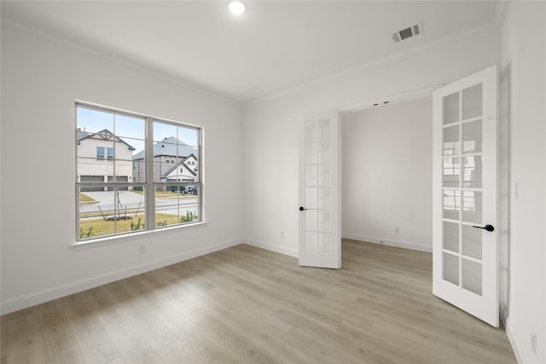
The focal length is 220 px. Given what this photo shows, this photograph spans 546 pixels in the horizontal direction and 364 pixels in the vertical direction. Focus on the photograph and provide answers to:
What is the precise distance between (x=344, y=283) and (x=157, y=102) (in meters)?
3.81

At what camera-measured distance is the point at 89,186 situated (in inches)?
114

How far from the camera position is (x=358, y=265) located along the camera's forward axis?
3.56 m

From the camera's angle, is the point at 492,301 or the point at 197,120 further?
the point at 197,120

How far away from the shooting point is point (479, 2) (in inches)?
83.0

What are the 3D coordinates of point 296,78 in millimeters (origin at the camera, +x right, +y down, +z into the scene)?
(384, -1703, 3660)

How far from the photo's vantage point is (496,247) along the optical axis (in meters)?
2.01

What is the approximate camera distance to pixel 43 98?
2527 millimetres

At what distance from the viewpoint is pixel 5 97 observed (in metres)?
2.30

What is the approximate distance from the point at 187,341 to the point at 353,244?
3773 mm

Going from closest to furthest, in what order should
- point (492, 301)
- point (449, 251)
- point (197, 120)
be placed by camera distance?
point (492, 301) < point (449, 251) < point (197, 120)

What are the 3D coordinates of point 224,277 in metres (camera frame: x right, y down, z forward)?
(-0.68, 1.35, 3.16)

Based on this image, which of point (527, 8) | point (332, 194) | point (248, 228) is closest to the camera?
point (527, 8)

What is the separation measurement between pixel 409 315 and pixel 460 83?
7.89 feet

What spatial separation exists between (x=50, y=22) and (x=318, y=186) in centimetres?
374

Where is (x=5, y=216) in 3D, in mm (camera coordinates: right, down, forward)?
(-2748, 359, 2299)

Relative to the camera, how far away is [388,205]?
478cm

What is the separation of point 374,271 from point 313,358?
201 centimetres

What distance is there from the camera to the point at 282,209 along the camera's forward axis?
4227 millimetres

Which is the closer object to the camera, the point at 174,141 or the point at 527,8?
the point at 527,8

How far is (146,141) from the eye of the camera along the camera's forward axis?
3.50 metres

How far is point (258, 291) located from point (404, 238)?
3358 mm

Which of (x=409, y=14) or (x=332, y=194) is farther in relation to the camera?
(x=332, y=194)
